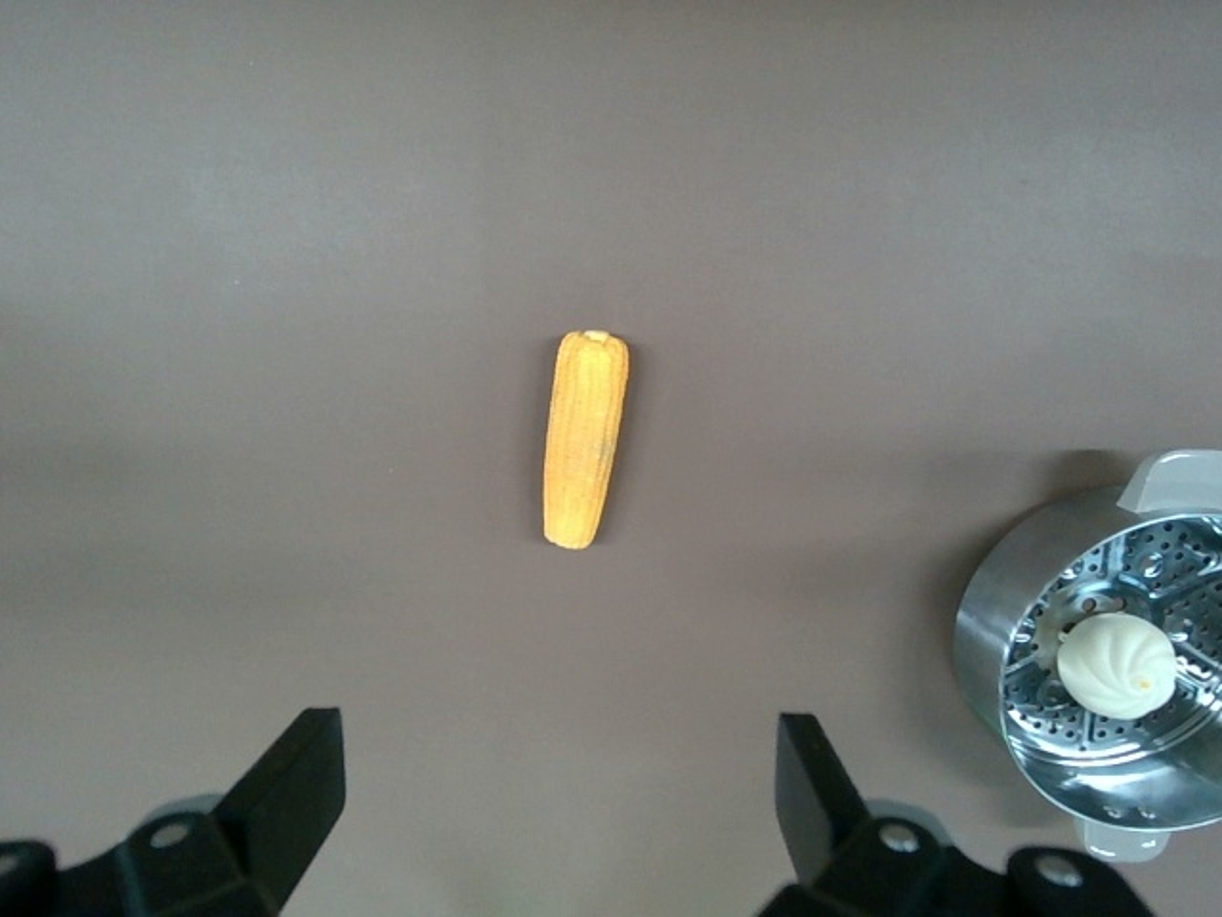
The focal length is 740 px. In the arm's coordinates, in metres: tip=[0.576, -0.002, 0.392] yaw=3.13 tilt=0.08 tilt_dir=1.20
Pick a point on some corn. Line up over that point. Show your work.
Corn: at (587, 440)
Where the gripper would land: (608, 451)
Gap right in the picture ≈ -0.014 m
Gap up in the picture ≈ 0.010 m
Picture right, in the arm's axes = (cos(yaw), sin(yaw)) = (cos(3.13), sin(3.13)) = (-1.000, 0.012)
Picture up, in the arm's axes = (-sin(yaw), cos(yaw)) = (-0.012, -1.000)
Move = gap right × picture right + gap up × picture up = -0.014 × (-1.000, 0.012) + 0.010 × (-0.012, -1.000) = (0.014, -0.010) m
Target = tip + move = (0.576, -0.002) + (0.014, -0.010) = (0.590, -0.012) m
Distance to move = √(0.014² + (-0.010)²) = 0.017 m
Lined up to begin with (within 0.02 m)? 0.017 < 0.02, so yes
